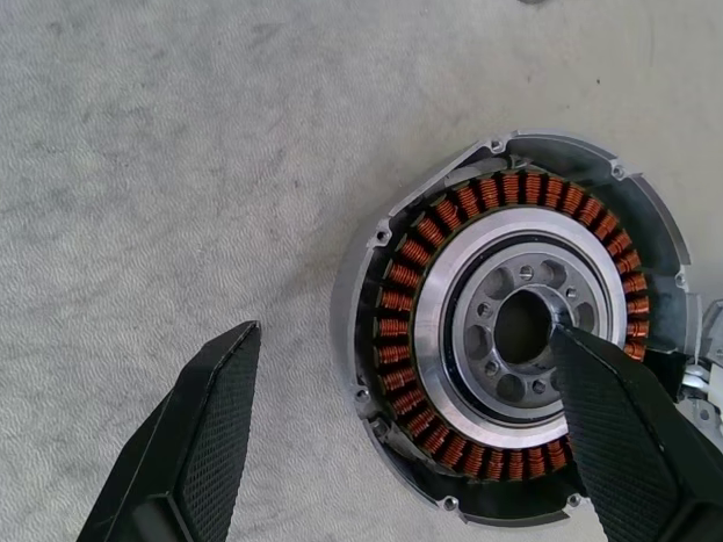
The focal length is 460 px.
the motor housing seen at (517, 330) to the surface at (390, 410) dist: 1.5 inches
depth reading for the surface at (662, 171): 6.3 inches
the surface at (390, 410) distance from viewpoint: 4.3 inches
real distance the surface at (672, 311) to the surface at (662, 171): 2.3 inches
viewer distance to the motor housing seen at (517, 330): 4.7 inches
the surface at (376, 399) depth value: 4.3 inches
